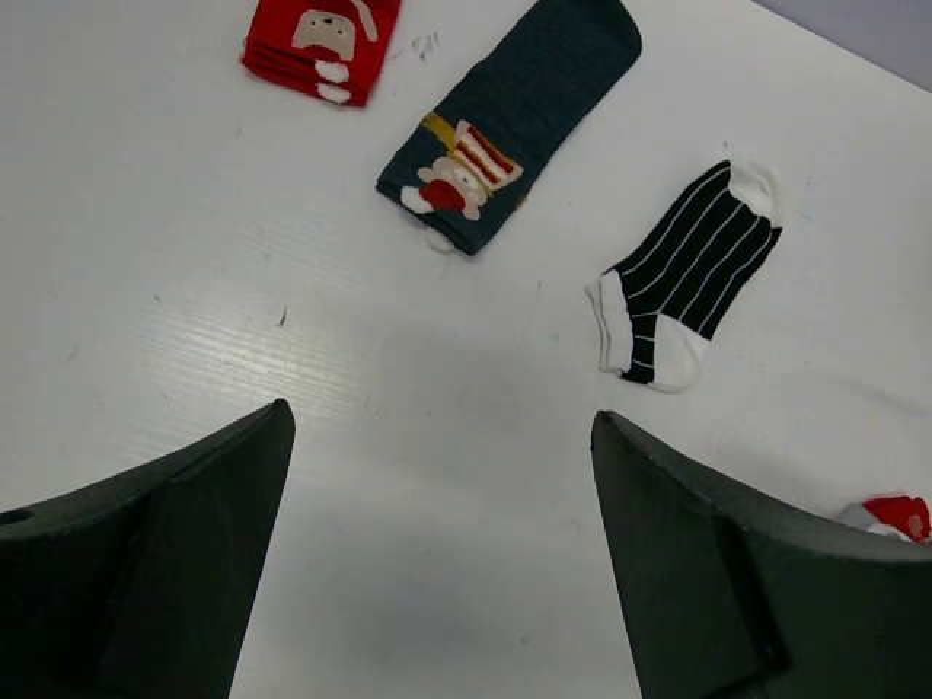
Query: If a tool sweeps the navy fabric sock @ x=471, y=163 leftward in the camera image, does the navy fabric sock @ x=471, y=163 get closer to the black-and-white striped sock @ x=661, y=302?
Result: no
Query: Seen from the camera, in which direction would pushing the black-and-white striped sock @ x=661, y=302 sideways first bring it nearer to the navy fabric sock @ x=471, y=163: left or right?
Result: left
Query: To drag a selection box from the center of the black-and-white striped sock @ x=661, y=302 to the center of the navy fabric sock @ x=471, y=163 in top-origin pixel coordinates, would the y displacement be positive or negative?
Result: negative
